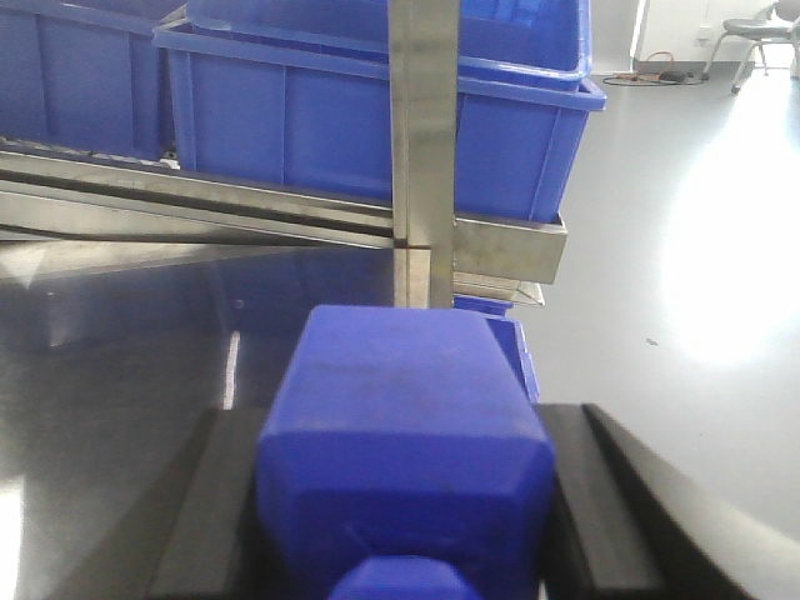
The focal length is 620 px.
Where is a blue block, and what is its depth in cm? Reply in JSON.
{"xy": [404, 444], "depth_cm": 7.9}
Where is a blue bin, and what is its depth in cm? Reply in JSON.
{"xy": [84, 80], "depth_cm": 71.9}
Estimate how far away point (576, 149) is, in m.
0.688
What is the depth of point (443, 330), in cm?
11.4
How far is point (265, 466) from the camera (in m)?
0.082
